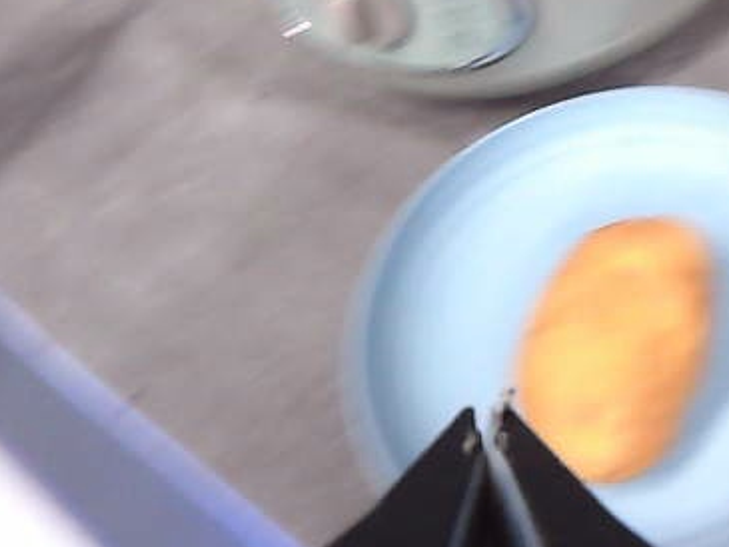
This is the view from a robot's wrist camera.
Operator: distance from point (418,288) to point (586,482)? [m]
Robot: 0.114
Operator: How much farther than point (586,482) is point (374,456) from the camera? [m]
Robot: 0.045
Operator: Between point (558,516) and point (718,494), how far is it? [m]
Robot: 0.225
